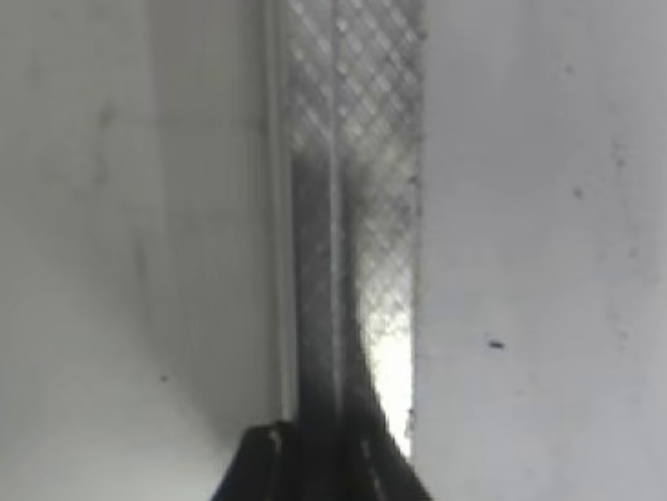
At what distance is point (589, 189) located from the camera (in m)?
0.116

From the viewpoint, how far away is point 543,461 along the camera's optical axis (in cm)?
13.0

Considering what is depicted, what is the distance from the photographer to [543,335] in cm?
12.3

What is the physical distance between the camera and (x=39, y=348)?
0.360ft

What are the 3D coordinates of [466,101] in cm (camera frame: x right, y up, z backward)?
(1.6, 1.8, -10.8)

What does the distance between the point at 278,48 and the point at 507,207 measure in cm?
3.5

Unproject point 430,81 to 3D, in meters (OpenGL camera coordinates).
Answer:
(0.011, 0.020, -0.106)

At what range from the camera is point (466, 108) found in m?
0.108

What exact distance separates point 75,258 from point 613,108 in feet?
0.223

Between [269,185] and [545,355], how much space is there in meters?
0.045

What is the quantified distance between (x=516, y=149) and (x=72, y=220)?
0.179 feet

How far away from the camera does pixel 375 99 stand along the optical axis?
0.344 ft

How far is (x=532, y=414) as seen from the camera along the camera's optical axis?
127 mm

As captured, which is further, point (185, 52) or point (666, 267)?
point (666, 267)

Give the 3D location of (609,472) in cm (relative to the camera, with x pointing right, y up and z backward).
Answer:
(4.0, -3.2, -13.3)

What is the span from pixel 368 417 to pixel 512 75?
0.152 feet

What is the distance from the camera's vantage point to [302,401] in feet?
0.371

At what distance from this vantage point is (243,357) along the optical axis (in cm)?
11.6
